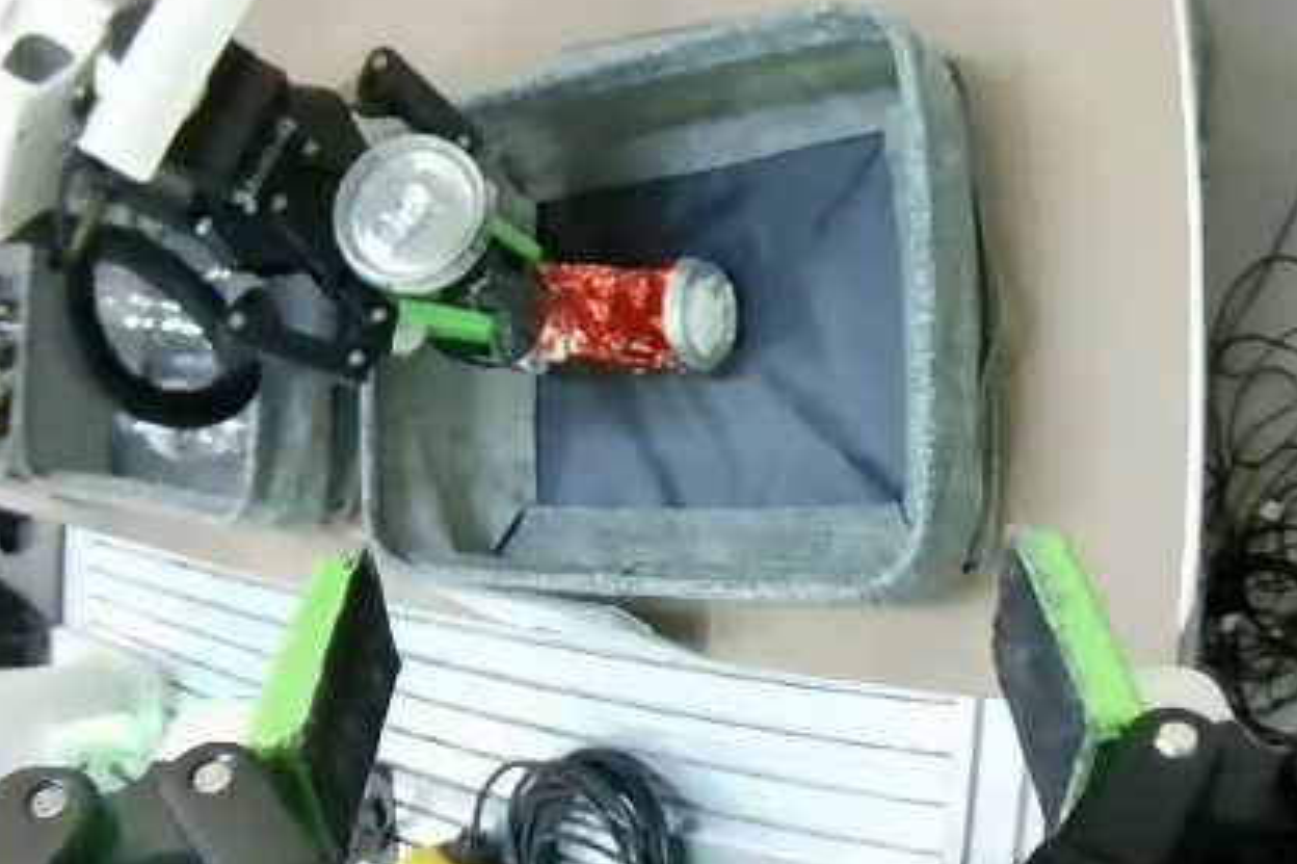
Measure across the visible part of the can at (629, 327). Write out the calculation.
Actual span ≈ 4.4 cm
Edge pixels: (629, 368), (631, 268)
Span in the image = √((631 - 629)² + (368 - 268)²) = 100 px
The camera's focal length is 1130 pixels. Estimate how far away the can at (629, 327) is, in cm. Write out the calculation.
Depth = focal length · actual span / span in the image = 1130 · 4.4 / 100 = 49.7 cm
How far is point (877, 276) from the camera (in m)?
0.480
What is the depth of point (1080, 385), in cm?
43.2
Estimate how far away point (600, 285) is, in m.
0.489
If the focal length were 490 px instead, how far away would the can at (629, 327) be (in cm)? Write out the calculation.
Depth = focal length · actual span / span in the image = 490 · 4.4 / 100 = 21.6 cm
